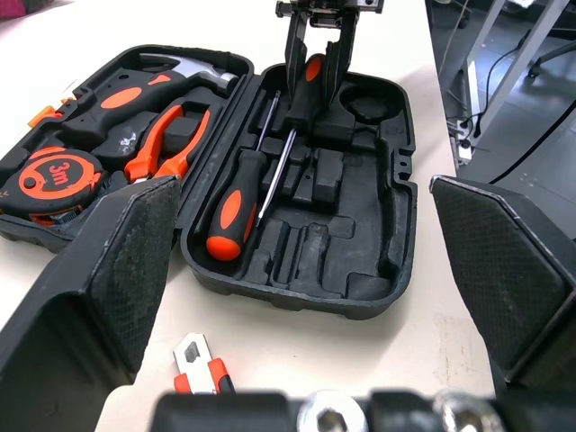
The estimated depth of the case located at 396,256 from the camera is 8.7 inches.
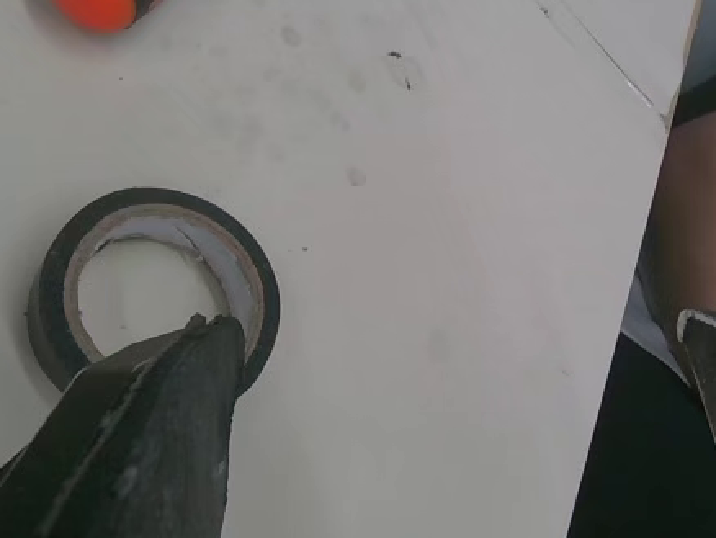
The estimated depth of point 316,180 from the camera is 6.9 inches.
